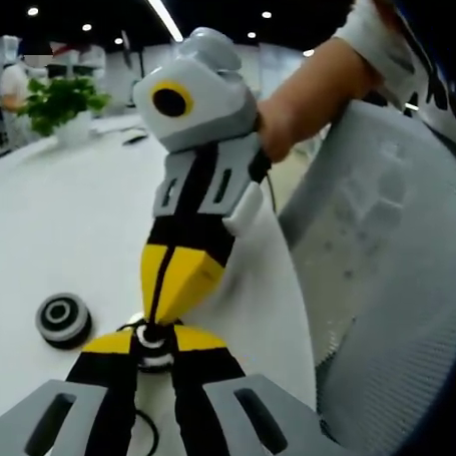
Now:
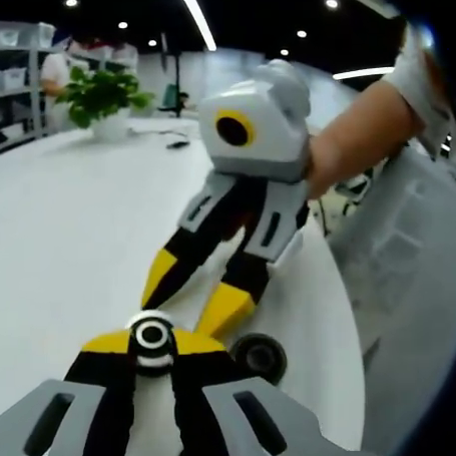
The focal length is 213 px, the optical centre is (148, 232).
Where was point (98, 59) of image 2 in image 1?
[65, 64]
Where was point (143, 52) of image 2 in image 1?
[111, 51]
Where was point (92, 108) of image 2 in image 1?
[53, 116]
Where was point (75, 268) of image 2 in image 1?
[23, 263]
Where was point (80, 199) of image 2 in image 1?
[36, 205]
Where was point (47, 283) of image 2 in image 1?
[2, 278]
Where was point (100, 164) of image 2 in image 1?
[60, 169]
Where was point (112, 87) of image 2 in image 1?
[67, 94]
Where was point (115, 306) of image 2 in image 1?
[48, 290]
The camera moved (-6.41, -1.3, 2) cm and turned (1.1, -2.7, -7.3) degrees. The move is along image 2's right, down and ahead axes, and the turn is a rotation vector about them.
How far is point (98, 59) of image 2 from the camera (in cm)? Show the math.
Same point in image 1: (65, 64)
Lens distortion: too large to triangulate
Depth by eye ≈ 247.7 cm
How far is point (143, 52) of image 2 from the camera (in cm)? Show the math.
Same point in image 1: (111, 51)
Lens distortion: too large to triangulate
Depth by eye ≈ 386.3 cm
